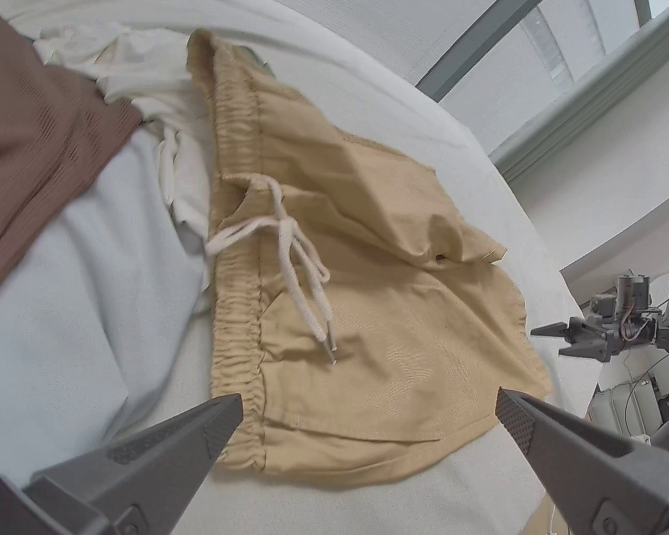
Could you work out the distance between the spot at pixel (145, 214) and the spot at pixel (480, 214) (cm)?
63.4
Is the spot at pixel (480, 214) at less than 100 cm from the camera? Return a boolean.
True
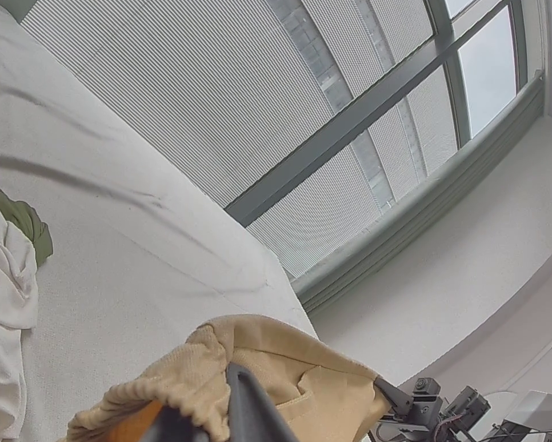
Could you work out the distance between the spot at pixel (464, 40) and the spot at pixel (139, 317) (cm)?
207.1
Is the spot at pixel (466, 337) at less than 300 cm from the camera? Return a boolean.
True
